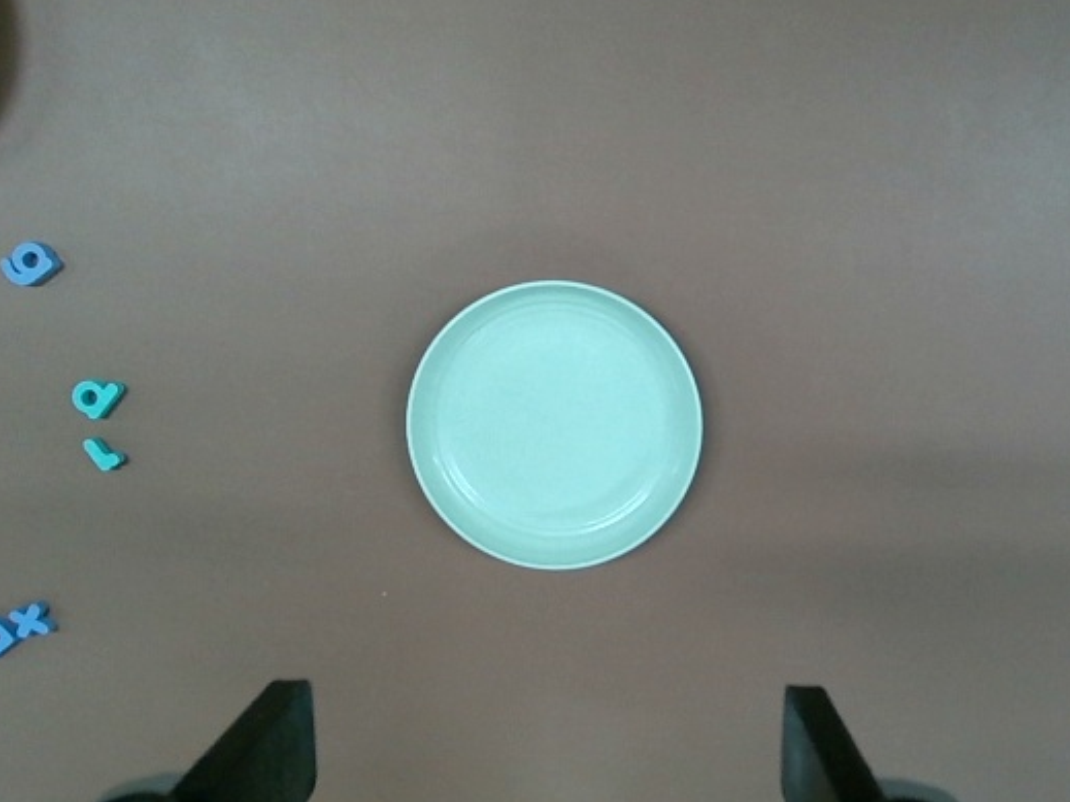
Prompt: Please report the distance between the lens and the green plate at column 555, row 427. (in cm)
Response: The green plate at column 555, row 427 sits about 55.7 centimetres away.

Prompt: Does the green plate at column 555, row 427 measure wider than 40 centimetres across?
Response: No.

